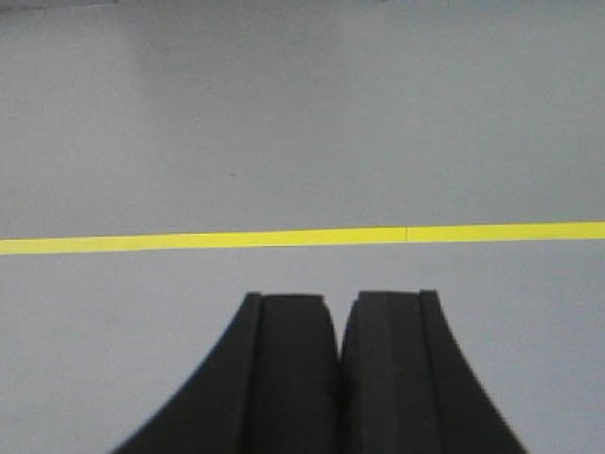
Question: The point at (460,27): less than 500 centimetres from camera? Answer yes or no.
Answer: Yes.

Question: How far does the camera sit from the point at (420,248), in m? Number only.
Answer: 1.527

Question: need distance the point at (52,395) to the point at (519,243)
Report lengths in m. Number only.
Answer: 0.914

